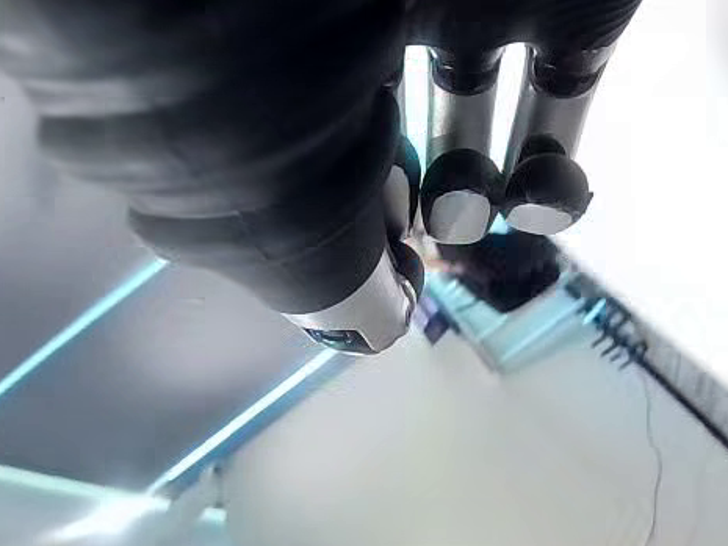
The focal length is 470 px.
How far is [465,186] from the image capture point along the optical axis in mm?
113

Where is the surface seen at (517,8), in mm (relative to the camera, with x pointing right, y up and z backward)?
(25, 42, -76)

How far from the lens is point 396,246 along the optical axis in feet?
0.32

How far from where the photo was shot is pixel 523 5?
0.08 meters

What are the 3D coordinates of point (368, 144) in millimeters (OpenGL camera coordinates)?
(1, 17, -62)

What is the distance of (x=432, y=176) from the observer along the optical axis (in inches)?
4.47

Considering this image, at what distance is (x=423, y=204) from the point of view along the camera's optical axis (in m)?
0.11

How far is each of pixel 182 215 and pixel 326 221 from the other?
0.058ft

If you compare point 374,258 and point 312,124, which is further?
point 374,258

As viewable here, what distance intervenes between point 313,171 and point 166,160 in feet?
0.06

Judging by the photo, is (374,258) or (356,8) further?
(374,258)

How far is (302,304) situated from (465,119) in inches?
2.66

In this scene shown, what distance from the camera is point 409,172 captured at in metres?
0.10

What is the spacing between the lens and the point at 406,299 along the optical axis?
100 millimetres

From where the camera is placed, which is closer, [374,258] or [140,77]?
[140,77]

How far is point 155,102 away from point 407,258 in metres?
0.06

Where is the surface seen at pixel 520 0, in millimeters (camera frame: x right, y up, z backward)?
(25, 43, -75)

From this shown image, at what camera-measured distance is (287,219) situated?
6.0 cm

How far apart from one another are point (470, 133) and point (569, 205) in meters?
0.03

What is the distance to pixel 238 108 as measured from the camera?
0.05 m
